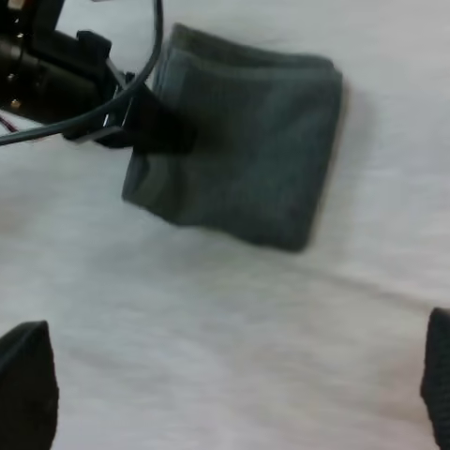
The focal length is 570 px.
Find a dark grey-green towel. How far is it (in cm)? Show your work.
Pixel: (262, 108)
Edge pixels: (213, 227), (256, 50)
Size in pixels = √((256 − 213)² + (227 − 50)²) = 182 px
Real size ≈ 16.0 cm
Depth = focal length × real size / size in pixels = 570 × 16.0 / 182 = 50.1 cm
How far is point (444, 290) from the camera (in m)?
0.371
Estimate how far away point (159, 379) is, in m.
0.442
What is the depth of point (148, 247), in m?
0.484
